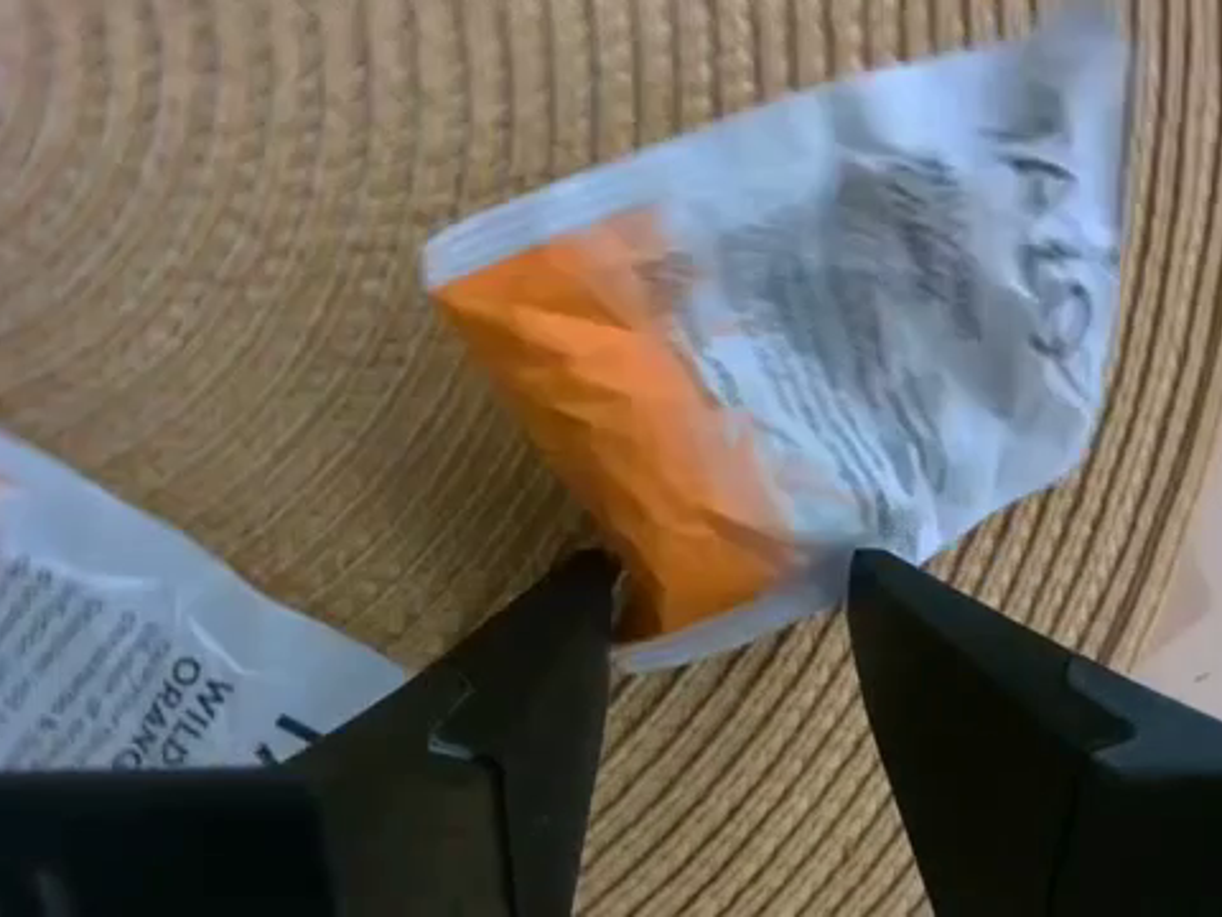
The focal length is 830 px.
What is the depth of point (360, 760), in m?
0.056
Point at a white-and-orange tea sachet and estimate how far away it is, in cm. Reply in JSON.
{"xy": [787, 332], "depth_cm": 10.4}
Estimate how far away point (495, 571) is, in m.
0.106
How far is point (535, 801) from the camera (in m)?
0.067
